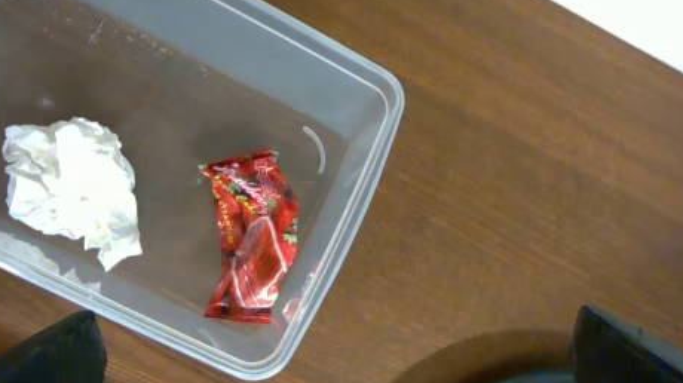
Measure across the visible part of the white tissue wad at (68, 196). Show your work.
True size ≈ 8.1 cm
Edge pixels: (7, 202), (132, 190)
Size in the image = √((132 - 7)² + (202 - 190)²) = 126 px
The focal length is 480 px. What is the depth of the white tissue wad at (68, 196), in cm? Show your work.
Distance = focal length · true size / size in the image = 480 · 8.1 / 126 = 30.9 cm
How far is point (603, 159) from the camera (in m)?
0.424
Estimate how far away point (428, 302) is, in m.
0.360
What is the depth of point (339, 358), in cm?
33.6
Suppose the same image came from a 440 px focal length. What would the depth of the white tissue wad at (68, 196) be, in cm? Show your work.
Distance = focal length · true size / size in the image = 440 · 8.1 / 126 = 28.3 cm
